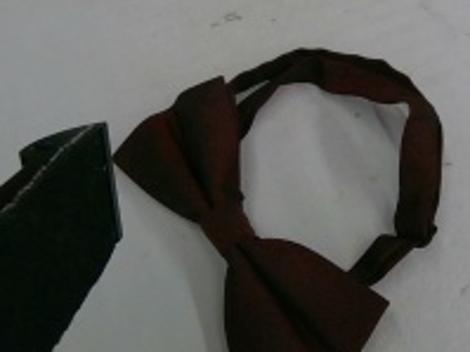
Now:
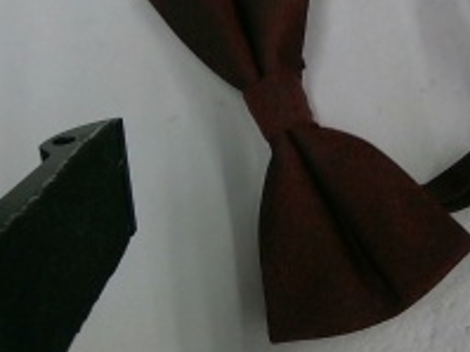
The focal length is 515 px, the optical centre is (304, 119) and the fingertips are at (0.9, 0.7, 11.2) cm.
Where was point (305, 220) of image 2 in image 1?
[259, 310]
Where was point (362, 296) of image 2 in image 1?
out of view
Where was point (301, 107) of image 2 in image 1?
[244, 226]
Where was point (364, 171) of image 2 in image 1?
[298, 263]
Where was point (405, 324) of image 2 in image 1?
out of view
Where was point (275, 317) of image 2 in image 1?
out of view
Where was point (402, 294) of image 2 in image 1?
out of view
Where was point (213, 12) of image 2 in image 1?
[170, 167]
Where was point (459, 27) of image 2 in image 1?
[353, 151]
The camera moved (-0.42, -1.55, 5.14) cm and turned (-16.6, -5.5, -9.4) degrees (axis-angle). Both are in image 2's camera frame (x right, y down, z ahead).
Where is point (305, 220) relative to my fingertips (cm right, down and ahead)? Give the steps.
Same point in image 1: (259, 310)
Lens distortion: small
With the camera's turn undone = (259, 310) rotated by (16.6, 5.5, 9.4) degrees = (293, 147)
Disparity in y = 147 - 220 = -73 px
Pixels from centre = 147 - 119 = 28 px
Depth = (focal length * move down - pixels from centre * move ahead) / disparity = (515 * (-1.55) - 28 * 5.14) / (-73) = (-798.25 - 143.92) / (-73) = -942.17 / (-73) = 12.9 cm
Right of the camera = (x - centre x) * depth / focal length = (305 - 304) * 12.9 / 515 = 0.0 cm
Down from the camera = (y - centre y) * depth / focal length = (220 - 119) * 12.9 / 515 = 2.5 cm
From the fingertips = (right, down, depth) - fingertips = (0.0, 2.5, 12.9) - (0.9, 0.7, 11.2) = (-0.9, 1.8, 1.7) cm
Between the fingers? no
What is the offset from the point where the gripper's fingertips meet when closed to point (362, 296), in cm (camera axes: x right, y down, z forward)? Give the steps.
Same point in image 1: out of view, so can't triangulate
Depth by eye: about 13.1 cm
Right of the camera = (x - centre x) * depth / focal length = (362 - 304) * 13.1 / 515 = 1.5 cm
Down from the camera = (y - centre y) * depth / focal length = (296 - 119) * 13.1 / 515 = 4.5 cm
From the fingertips = (right, down, depth) - fingertips = (1.5, 4.5, 13.1) - (0.9, 0.7, 11.2) = (0.6, 3.8, 1.9) cm
Between the fingers? no
